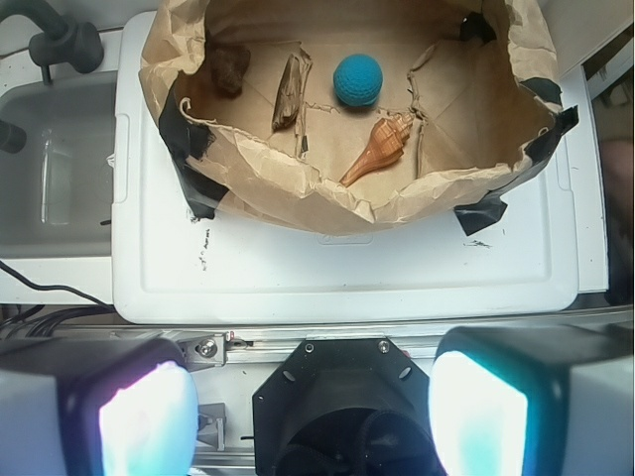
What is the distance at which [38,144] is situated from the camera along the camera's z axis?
29.5cm

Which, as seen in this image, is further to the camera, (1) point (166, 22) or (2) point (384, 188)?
(2) point (384, 188)

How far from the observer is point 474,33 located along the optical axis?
26.4cm

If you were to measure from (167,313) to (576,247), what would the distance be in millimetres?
360

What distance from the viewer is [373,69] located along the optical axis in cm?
25.6

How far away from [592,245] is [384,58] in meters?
0.249

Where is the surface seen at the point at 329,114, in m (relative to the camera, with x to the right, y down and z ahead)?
(0.024, -0.112, 0.283)

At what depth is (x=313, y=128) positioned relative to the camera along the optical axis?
28.1 centimetres

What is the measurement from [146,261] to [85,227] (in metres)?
0.069

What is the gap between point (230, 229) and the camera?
278 millimetres

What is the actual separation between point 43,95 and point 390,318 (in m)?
0.390

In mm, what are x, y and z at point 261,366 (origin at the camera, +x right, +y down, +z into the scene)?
(-34, 103, 271)

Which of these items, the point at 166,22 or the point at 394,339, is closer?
the point at 166,22

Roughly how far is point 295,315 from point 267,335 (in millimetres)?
28

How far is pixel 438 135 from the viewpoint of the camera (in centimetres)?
27.5

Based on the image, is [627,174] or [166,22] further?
[627,174]

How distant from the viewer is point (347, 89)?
0.261 m

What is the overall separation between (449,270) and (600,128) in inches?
7.86

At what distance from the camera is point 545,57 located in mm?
172

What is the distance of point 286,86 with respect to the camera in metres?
0.264

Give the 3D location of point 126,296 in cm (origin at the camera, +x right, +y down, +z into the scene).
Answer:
(-15.1, 4.6, 27.7)
